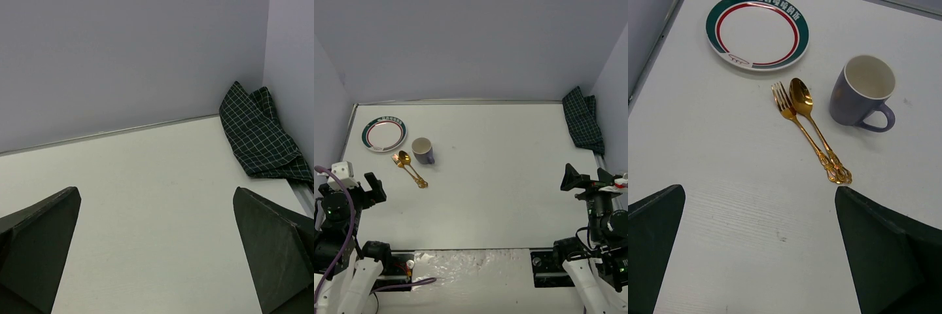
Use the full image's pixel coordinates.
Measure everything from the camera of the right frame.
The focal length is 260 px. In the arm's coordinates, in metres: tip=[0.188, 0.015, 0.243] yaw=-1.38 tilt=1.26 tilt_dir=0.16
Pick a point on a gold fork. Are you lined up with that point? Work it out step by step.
Gold fork: pixel (788, 112)
Going straight down, the gripper lands at: (746, 233)
Gap right in the image ~ 0.065 m
Gap up in the image ~ 0.203 m
Image right, in the arm's axes = (cos(yaw), sin(yaw)) = (cos(-1.38), sin(-1.38)) = (0.190, -0.982)
Image up, in the arm's axes = (-sin(yaw), cos(yaw)) = (0.982, 0.190)
Move = gap right * image right + gap up * image up = 0.065 * (0.190, -0.982) + 0.203 * (0.982, 0.190) = (0.212, -0.025) m
Goal = tip + move = (0.188, 0.015) + (0.212, -0.025) = (0.400, -0.010) m
Distance to move = sqrt(0.212**2 + (-0.025)**2) = 0.213 m
Lined up (within 0.02 m)? 0.213 >= 0.02, so no
